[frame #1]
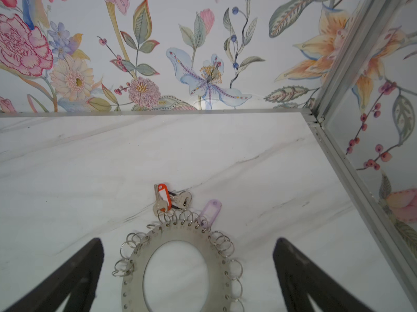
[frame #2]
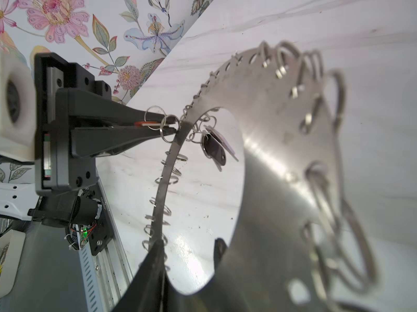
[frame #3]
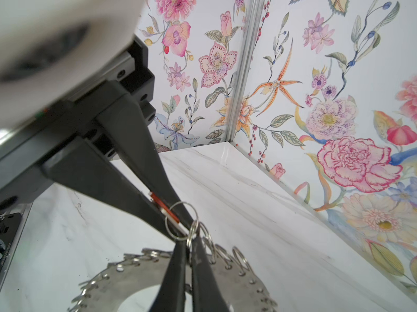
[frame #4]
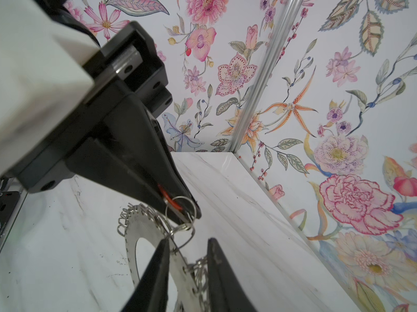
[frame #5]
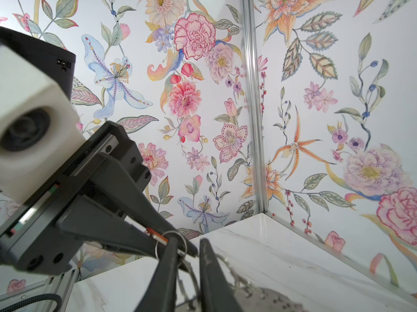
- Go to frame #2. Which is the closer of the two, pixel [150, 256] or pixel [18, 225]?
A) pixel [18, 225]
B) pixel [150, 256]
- B
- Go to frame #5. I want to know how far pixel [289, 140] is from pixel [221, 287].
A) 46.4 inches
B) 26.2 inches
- B
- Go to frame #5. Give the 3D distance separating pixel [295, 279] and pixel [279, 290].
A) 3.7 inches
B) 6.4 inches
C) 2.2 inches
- C
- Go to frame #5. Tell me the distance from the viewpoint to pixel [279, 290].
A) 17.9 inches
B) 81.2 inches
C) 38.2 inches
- A
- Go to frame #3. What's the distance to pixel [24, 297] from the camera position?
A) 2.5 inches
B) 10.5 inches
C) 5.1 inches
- B
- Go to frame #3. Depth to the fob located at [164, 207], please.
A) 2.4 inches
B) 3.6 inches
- B
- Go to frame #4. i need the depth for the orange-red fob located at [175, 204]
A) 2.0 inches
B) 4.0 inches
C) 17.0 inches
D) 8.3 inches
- B
